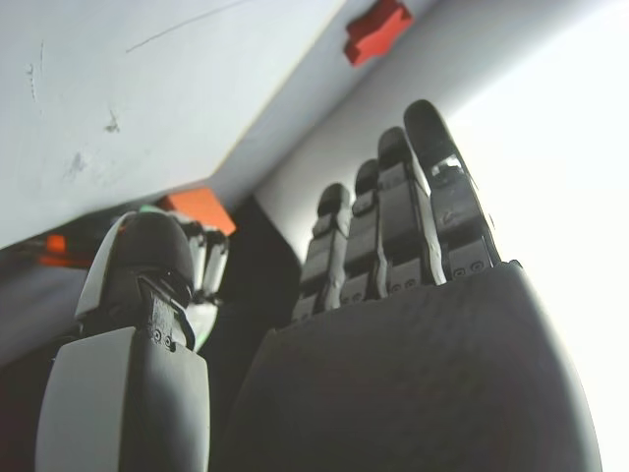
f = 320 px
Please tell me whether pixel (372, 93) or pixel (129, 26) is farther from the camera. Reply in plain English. Pixel (372, 93) is the more distant one.
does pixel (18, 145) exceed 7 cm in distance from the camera yes
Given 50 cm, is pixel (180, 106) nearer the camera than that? yes
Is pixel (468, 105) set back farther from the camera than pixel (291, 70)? yes
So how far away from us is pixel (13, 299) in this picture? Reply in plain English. Roughly 30.9 cm from the viewpoint.
